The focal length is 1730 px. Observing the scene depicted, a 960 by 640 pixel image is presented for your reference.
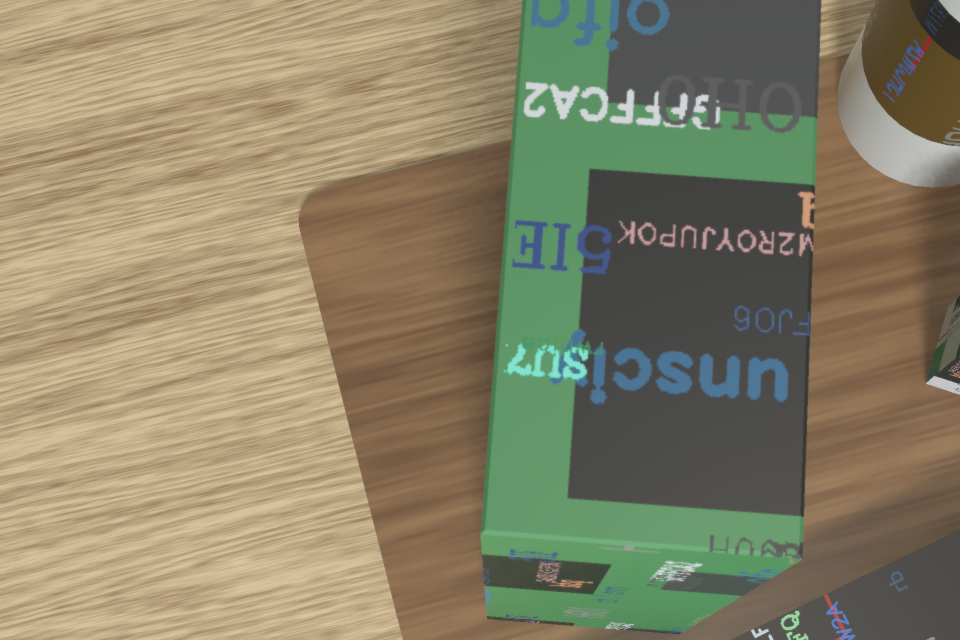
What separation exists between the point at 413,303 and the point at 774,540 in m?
0.26

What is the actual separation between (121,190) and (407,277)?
0.328ft

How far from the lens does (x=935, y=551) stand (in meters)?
0.52

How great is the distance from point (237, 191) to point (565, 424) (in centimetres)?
27.3

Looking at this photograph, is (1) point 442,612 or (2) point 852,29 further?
(2) point 852,29

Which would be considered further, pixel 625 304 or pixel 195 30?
pixel 195 30

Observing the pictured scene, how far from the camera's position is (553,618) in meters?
0.51

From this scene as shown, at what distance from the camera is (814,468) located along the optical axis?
54.7 centimetres

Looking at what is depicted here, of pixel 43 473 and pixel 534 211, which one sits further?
pixel 43 473

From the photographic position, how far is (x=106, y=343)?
0.56 m

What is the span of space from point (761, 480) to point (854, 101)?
26.2cm

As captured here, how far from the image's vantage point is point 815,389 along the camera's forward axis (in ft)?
1.81

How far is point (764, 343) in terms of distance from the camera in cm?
32.8

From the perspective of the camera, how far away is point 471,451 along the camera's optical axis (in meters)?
0.55

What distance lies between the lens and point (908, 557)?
0.52m

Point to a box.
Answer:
(652, 311)

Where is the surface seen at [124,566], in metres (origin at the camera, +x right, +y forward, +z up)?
(-0.112, 0.543, -0.077)

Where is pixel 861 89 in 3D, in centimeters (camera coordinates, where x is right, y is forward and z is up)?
(12.0, 54.3, 7.2)
